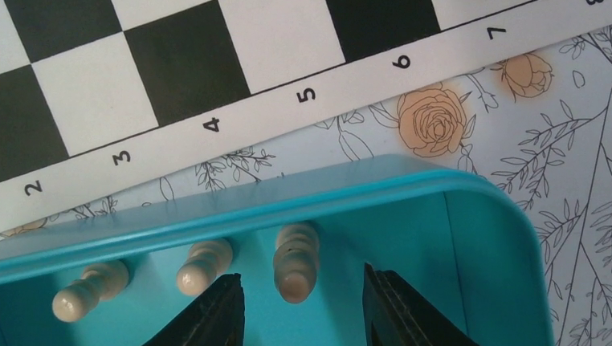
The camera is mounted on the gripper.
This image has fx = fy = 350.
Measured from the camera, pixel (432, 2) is 0.13m away.
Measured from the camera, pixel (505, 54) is 0.13m away.
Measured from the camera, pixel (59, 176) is 0.13m away.
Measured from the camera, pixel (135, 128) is 0.13m away.
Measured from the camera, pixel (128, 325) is 0.14m away.
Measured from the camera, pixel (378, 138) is 0.13m away.
